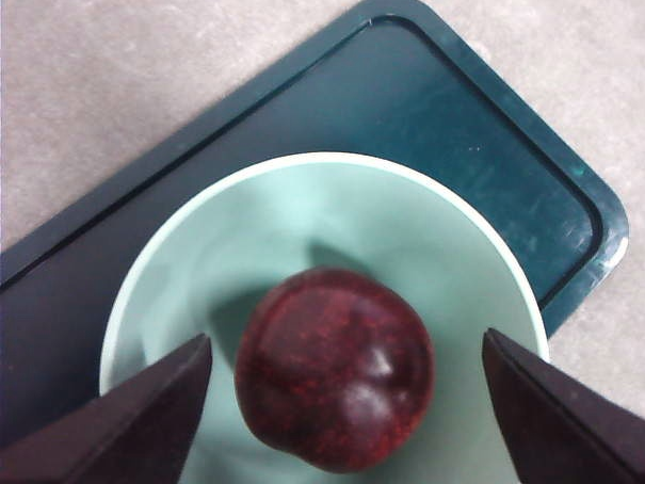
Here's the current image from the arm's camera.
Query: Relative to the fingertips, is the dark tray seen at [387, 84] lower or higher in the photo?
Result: Higher.
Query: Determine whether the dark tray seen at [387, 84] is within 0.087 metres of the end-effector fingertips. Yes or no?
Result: No.
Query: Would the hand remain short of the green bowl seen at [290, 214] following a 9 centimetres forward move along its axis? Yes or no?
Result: No.
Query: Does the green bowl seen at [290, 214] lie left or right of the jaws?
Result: Left.
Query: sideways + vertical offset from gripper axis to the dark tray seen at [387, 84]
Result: Right 0.016 metres, up 0.055 metres.
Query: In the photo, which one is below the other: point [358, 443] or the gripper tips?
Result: Point [358, 443].
